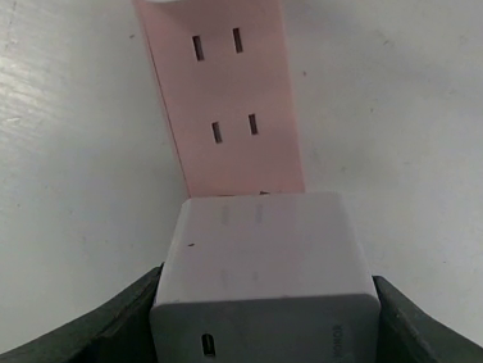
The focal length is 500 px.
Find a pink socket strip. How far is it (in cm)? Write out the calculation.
Position in the image: (215, 46)
Endpoints: (163, 101), (290, 84)
Span in the image = sqrt((290 - 163)^2 + (101 - 84)^2) = 128 px
True span: about 4.2 cm
Depth = focal length * true span / span in the image = 500 * 4.2 / 128 = 16.4 cm
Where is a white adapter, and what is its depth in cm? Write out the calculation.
Position in the image: (267, 300)
Endpoints: (156, 295), (372, 285)
Span in the image = sqrt((372 - 156)^2 + (295 - 285)^2) = 216 px
True span: about 5.1 cm
Depth = focal length * true span / span in the image = 500 * 5.1 / 216 = 11.8 cm
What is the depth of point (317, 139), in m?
0.211
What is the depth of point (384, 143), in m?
0.221
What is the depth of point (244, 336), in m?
0.118
